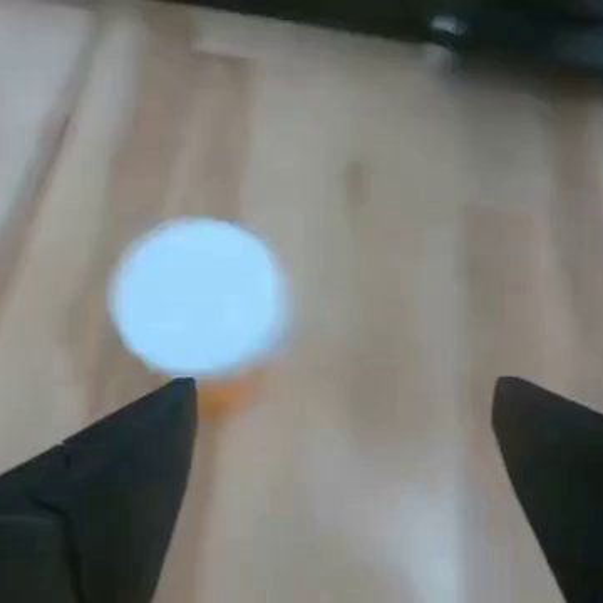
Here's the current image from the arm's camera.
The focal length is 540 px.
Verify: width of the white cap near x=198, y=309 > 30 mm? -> Yes.
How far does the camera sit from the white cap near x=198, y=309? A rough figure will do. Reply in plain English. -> Along the camera's viewing axis, the white cap near x=198, y=309 is 6 in out.
